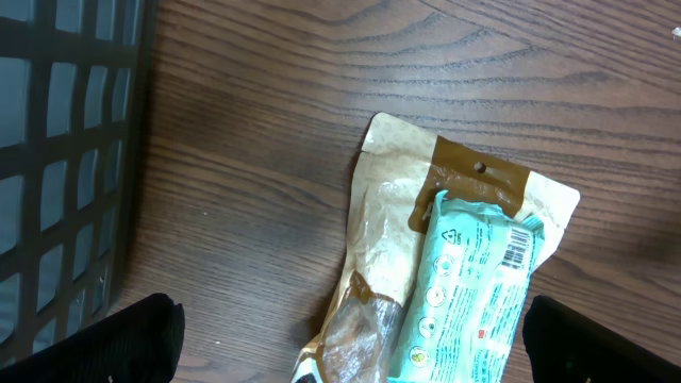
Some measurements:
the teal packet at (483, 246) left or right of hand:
Right.
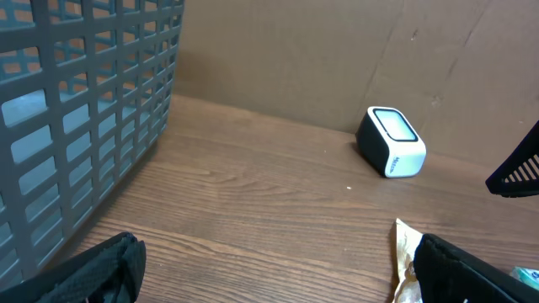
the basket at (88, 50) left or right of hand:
Left.
